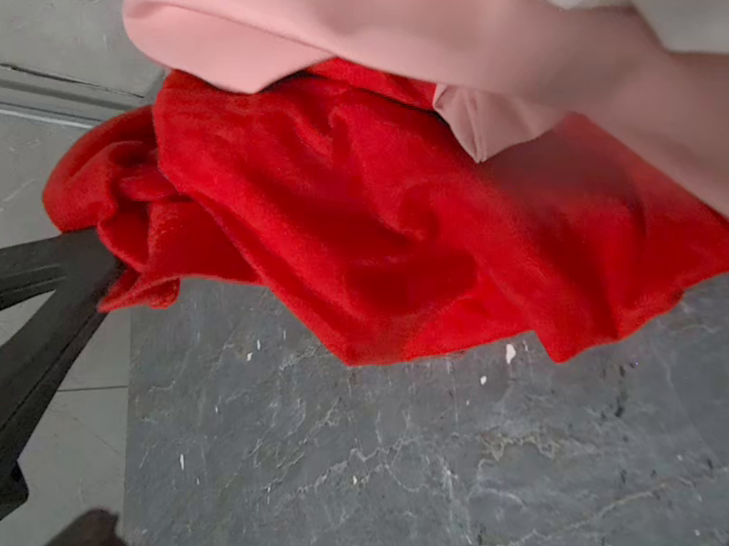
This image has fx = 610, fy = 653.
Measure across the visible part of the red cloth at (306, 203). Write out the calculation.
True size ≈ 19.1 cm
Opposite edges: (70, 151), (686, 288)
Apparent size = sqrt((686 - 70)^2 + (288 - 151)^2) = 631 px
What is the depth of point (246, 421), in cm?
36.6
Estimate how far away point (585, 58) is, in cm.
11.8
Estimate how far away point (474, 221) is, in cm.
15.5
